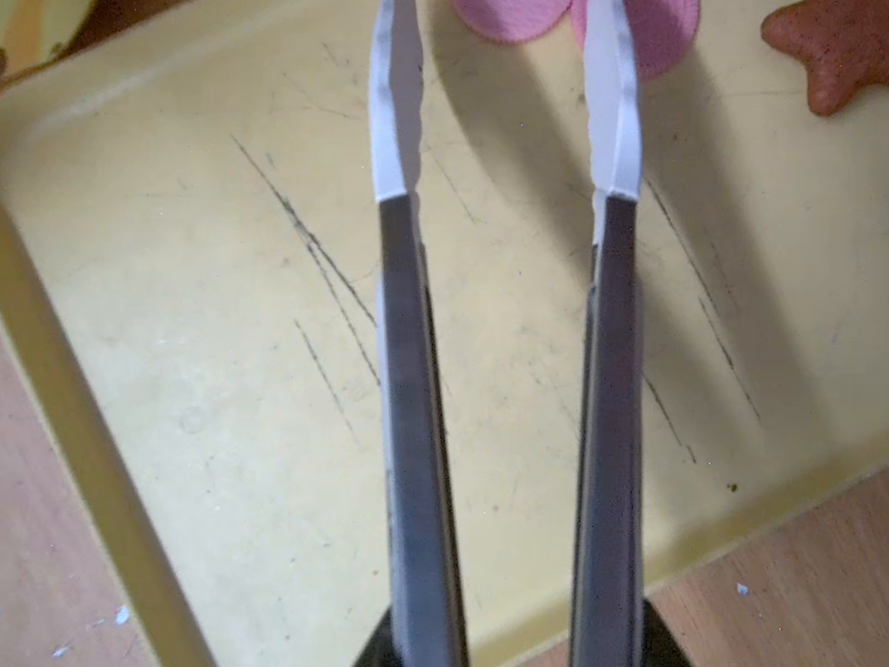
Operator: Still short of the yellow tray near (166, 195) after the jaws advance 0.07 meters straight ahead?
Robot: yes
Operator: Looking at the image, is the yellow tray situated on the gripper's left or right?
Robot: left
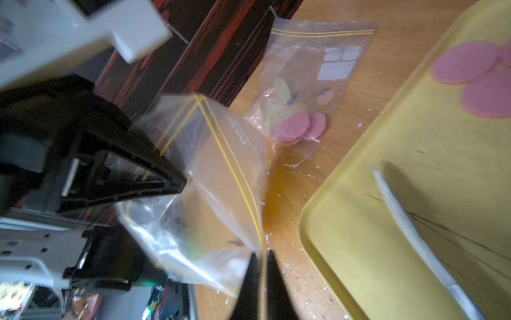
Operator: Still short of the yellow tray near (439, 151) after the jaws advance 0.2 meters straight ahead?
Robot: no
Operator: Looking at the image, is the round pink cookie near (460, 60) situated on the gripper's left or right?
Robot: right
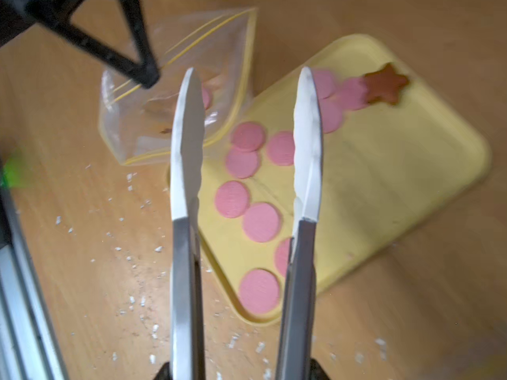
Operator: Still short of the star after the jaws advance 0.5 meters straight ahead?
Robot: no
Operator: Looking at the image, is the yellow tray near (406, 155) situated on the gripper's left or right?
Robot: right
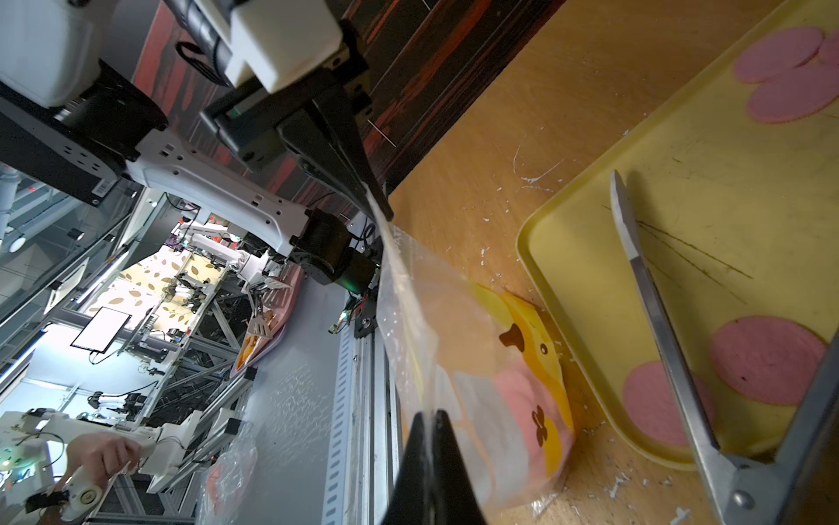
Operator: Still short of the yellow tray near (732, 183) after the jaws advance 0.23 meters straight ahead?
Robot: no
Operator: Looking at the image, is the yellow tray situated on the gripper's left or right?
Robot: right
